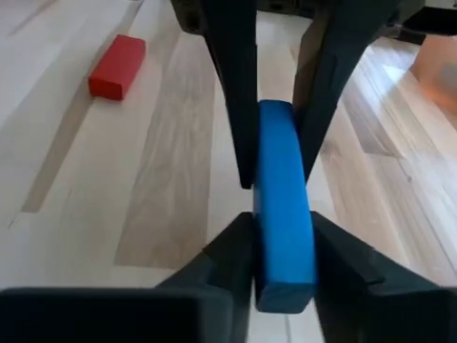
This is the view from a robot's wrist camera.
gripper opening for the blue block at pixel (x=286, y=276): 16 millimetres.
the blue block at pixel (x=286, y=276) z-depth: 78 millimetres.
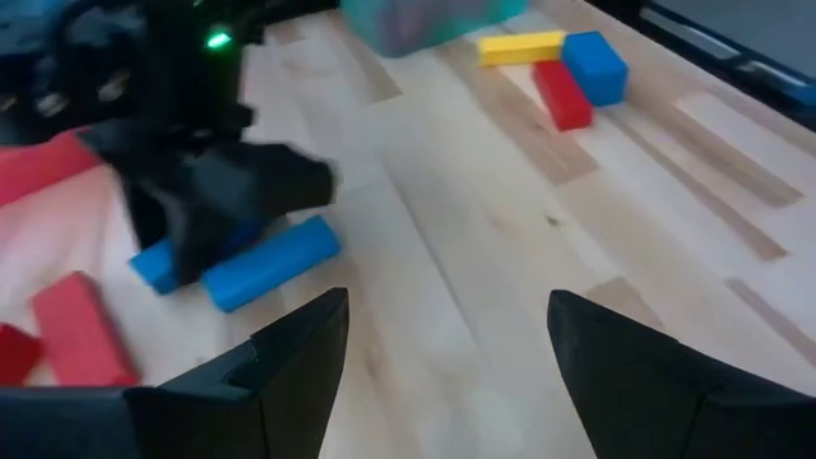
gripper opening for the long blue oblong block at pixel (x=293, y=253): 27 millimetres.
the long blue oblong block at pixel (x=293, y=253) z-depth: 241 millimetres.
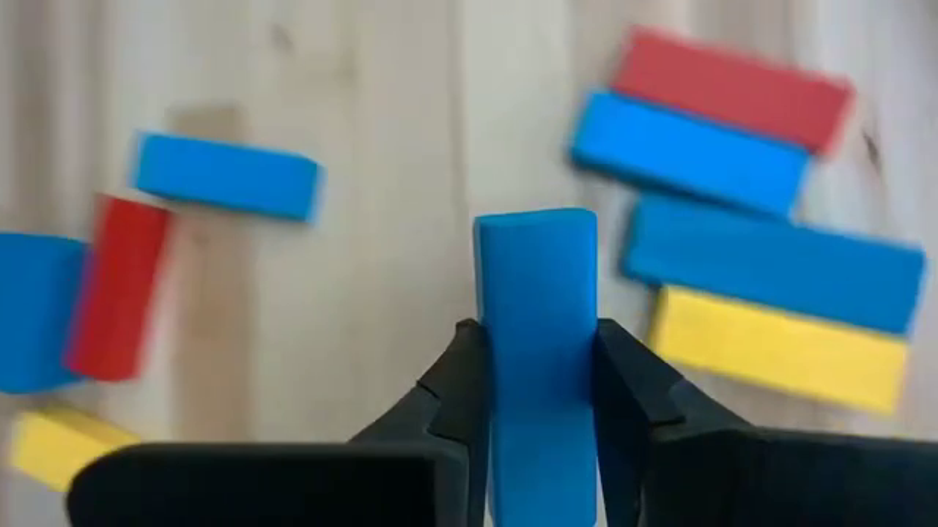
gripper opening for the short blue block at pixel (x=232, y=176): 25 millimetres.
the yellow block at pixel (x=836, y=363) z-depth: 151 millimetres.
